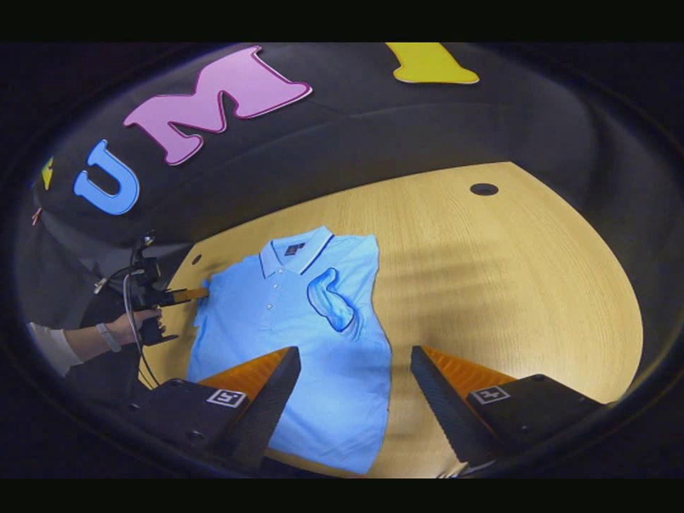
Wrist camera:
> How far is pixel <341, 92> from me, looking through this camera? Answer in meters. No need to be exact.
0.34 meters.
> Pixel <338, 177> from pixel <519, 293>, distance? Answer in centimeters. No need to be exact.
50 centimeters.
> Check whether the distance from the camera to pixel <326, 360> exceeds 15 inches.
No.
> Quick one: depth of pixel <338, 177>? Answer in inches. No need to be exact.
22 inches.
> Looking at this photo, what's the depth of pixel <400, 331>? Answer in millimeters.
268 millimeters.
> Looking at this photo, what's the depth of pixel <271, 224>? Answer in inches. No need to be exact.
25 inches.
